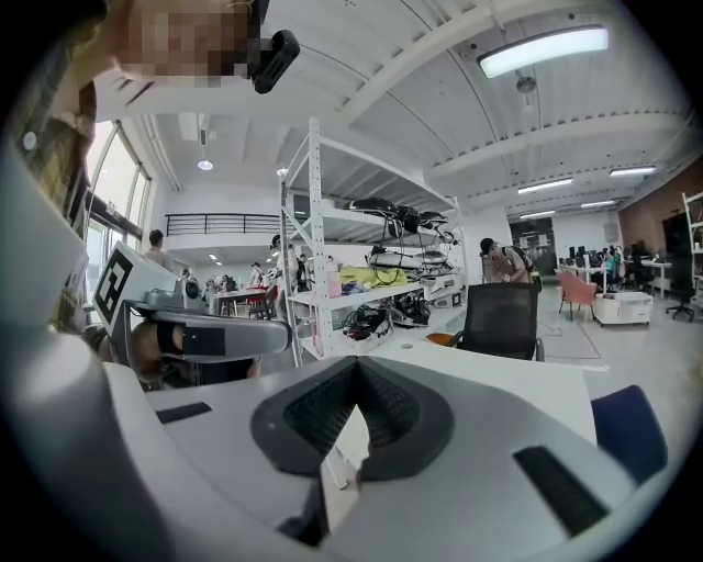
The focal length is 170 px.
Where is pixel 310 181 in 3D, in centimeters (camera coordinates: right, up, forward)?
(-22.2, 43.8, 70.6)

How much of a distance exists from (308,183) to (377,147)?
126.8 cm

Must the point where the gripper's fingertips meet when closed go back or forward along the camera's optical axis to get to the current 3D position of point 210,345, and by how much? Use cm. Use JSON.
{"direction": "back", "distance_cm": 2.2}

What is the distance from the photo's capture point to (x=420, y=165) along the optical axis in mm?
2369

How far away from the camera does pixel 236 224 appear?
535.5cm

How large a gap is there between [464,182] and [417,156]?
5.243ft

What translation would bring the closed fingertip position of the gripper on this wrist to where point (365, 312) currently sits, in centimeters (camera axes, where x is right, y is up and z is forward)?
(7.4, -27.1, 128.3)

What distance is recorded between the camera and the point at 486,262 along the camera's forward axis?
456.2 centimetres

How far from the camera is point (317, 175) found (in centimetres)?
71.8

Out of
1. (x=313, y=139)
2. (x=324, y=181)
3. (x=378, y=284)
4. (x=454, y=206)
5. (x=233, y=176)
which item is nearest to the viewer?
(x=313, y=139)

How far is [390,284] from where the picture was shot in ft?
3.352

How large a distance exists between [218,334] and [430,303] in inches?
86.04

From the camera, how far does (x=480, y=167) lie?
241.3 centimetres

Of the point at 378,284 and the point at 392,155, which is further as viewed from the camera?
the point at 392,155

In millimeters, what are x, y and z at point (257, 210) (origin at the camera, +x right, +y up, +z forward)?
(-3957, 2552, 5748)

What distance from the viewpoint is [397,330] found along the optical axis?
1.251 meters

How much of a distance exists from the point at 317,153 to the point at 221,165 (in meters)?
6.435

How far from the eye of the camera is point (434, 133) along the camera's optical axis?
1742 mm

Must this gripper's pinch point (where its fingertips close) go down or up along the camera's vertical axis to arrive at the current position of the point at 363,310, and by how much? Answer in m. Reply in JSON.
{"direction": "down", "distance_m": 0.254}

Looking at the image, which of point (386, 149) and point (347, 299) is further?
point (386, 149)

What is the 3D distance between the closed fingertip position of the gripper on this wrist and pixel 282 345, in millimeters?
50

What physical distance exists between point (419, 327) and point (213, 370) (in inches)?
55.18

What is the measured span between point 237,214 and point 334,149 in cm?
653.4

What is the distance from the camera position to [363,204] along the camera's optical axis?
110.4cm

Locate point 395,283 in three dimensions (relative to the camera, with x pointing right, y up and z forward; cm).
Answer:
(24.5, -5.9, 103.3)

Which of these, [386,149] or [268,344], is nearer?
[268,344]

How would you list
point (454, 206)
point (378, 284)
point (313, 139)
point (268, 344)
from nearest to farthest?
point (268, 344), point (313, 139), point (378, 284), point (454, 206)
